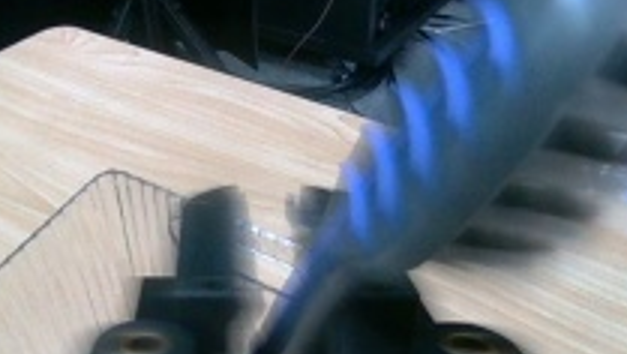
- From the camera, how far is point (10, 205)? [millimeters] Roughly is fine.
- approx. 388 mm
- Which is further into the scene, point (535, 274) or point (49, 112)?
- point (49, 112)
- Can you tell how far point (559, 289) is from the camera? [millimeters] Roughly is fine.
- approx. 344 mm
- How far back from the lens is point (154, 43)? [millimeters] Roughly is fine.
- approx. 1489 mm
